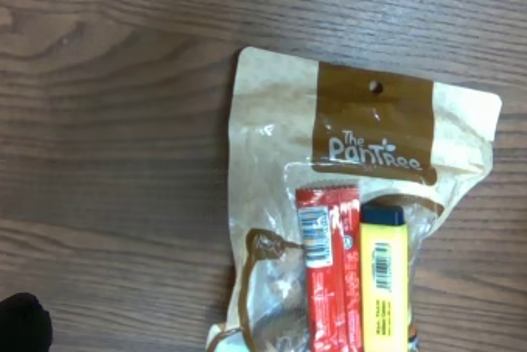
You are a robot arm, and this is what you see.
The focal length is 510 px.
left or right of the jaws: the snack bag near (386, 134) right
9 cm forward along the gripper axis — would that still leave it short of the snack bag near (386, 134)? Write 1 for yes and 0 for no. 1
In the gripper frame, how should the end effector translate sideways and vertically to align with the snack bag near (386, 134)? right by 4.4 cm and down by 4.4 cm
